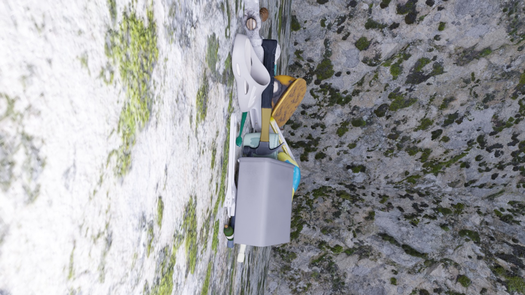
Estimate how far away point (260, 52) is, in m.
1.128
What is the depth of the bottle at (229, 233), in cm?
96.8
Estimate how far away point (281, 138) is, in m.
1.292
